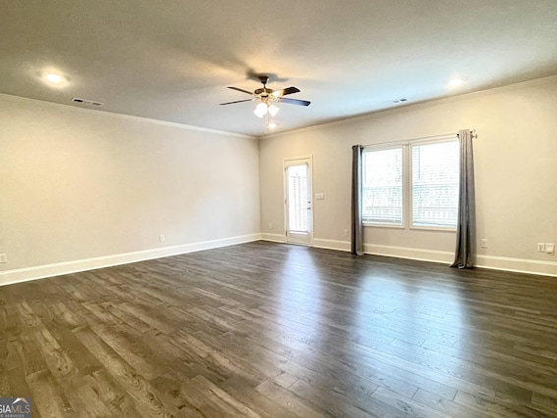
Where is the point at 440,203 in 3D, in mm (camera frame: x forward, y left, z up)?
(5423, -2978, 108)

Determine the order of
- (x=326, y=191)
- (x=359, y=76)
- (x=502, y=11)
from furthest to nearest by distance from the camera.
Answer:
(x=326, y=191) > (x=359, y=76) > (x=502, y=11)

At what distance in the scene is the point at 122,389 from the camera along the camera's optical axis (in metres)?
2.08

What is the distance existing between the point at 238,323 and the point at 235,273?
6.57 ft

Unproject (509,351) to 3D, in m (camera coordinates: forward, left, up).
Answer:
(2.40, -1.88, -1.16)

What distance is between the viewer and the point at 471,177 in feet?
16.2

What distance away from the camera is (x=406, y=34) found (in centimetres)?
304

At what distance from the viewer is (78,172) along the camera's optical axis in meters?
5.50

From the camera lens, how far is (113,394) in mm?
2023

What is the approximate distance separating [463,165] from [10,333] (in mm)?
6422

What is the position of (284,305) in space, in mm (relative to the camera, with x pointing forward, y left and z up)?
(3536, -72, -1147)

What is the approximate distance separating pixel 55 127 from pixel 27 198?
129cm

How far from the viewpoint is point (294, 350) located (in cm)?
252

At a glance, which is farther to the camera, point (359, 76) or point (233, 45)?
point (359, 76)

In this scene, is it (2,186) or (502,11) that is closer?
(502,11)

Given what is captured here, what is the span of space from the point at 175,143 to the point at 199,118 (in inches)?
34.5

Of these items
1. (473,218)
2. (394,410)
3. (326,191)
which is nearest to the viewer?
(394,410)

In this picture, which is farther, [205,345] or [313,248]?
[313,248]

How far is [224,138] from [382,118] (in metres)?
3.91

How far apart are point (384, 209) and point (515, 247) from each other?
2259mm

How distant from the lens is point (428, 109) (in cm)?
549

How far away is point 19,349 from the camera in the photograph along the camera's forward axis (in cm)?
266

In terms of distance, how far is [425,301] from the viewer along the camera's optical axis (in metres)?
3.54
